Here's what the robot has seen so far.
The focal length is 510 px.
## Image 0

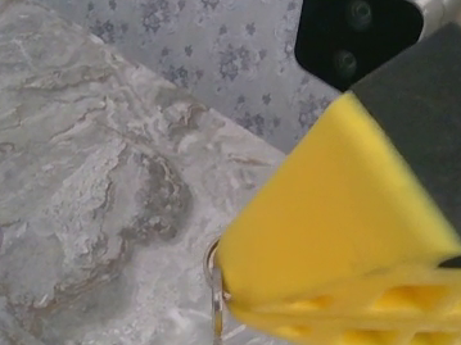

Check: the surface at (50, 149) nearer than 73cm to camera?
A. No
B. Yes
B
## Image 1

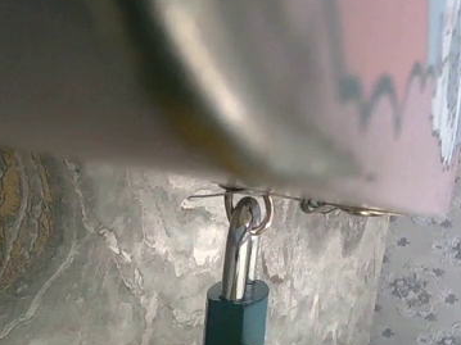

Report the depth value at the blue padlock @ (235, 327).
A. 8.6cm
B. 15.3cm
A
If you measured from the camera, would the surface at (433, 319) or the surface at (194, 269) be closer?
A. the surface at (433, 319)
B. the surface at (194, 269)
B
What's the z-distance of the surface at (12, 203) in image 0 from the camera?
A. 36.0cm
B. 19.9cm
A
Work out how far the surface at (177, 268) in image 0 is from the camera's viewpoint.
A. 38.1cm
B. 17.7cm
A
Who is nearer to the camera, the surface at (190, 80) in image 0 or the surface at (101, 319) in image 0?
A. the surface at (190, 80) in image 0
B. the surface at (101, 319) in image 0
B
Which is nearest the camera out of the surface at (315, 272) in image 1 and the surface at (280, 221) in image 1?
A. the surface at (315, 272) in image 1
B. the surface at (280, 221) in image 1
B
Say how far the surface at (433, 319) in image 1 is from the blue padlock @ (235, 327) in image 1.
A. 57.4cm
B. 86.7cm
A
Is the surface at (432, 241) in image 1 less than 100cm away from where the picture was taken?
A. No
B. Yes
B
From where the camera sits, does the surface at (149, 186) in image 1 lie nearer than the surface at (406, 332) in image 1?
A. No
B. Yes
B
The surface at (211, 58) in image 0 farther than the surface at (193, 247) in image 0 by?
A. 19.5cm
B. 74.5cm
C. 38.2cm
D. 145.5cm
A
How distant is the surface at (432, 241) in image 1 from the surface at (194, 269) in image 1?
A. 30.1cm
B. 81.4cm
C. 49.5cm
C
